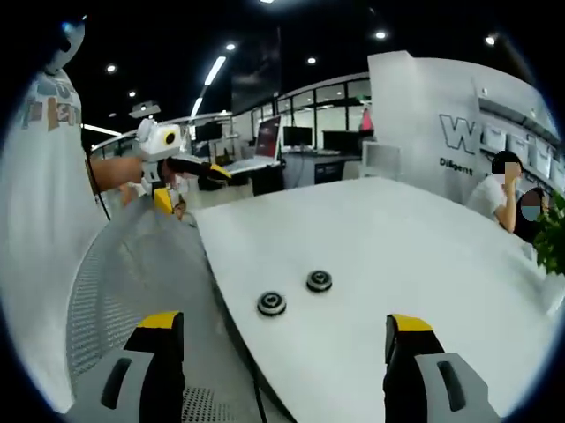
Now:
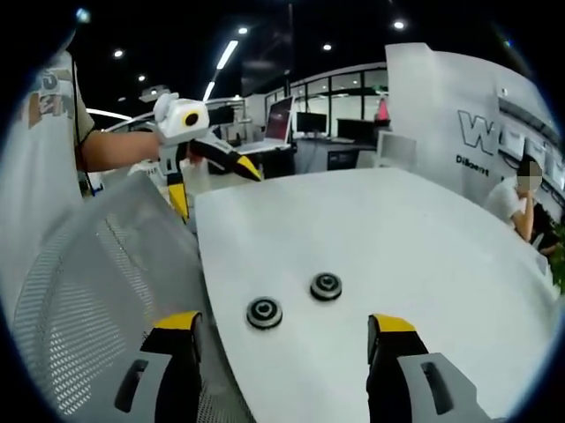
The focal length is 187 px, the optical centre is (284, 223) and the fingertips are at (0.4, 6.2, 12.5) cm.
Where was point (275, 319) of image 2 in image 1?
[281, 307]
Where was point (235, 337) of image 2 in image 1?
[249, 325]
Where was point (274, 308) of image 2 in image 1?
[280, 299]
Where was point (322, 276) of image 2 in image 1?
[316, 273]
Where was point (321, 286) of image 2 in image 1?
[315, 281]
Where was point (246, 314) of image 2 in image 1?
[257, 305]
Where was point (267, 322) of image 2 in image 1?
[275, 310]
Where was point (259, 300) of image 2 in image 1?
[266, 294]
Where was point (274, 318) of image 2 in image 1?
[279, 306]
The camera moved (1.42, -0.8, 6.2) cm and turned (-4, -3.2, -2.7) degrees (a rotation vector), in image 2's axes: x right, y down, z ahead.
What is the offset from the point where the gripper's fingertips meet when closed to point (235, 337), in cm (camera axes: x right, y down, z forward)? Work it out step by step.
Match in image 1: (249, 325)
Lens distortion: too large to triangulate
Depth by eye ~ 18.4 cm
Right of the camera ~ -5.8 cm
Down from the camera ~ 13.4 cm
Offset = (right, down, depth) - fingertips = (-5.8, 13.4, 18.4) - (0.4, 6.2, 12.5) = (-6.2, 7.2, 5.9) cm
Would closing now pinch that exact spot? no
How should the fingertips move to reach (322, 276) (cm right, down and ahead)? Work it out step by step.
Match in image 1: (316, 273)
Lens distortion: small
With the camera's turn undone = (316, 273) rotated by (4, 3.2, 2.7) degrees = (324, 261)
Shift in y = 261 - 276 = -15 px
Pixels from centre = 261 - 223 = 38 px
Depth = (focal length * move down - pixels from centre * move ahead) / shift = (187 * (-0.8) - 38 * 6.2) / (-15) = (-149.6 - 235.6) / (-15) = -385.2 / (-15) = 25.7 cm
Right of the camera ~ 5.4 cm
Down from the camera ~ 7.6 cm
Offset = (right, down, depth) - fingertips = (5.4, 7.6, 25.7) - (0.4, 6.2, 12.5) = (5.0, 1.4, 13.2) cm
Would closing now pinch that exact spot? no
